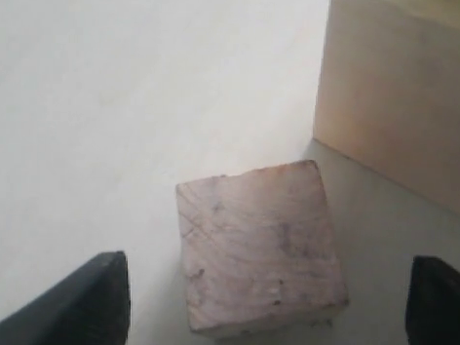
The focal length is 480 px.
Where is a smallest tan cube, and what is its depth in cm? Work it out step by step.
Pixel: (261, 263)
Endpoints: (183, 263), (332, 236)
Apparent size = √((332 − 183)² + (263 − 236)²) = 151 px
Actual size ≈ 3.7 cm
Depth = focal length × actual size / apparent size = 480 × 3.7 / 151 = 11.8 cm
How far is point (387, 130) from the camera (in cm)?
14.4
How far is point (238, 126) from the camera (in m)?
0.179
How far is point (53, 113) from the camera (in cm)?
18.3
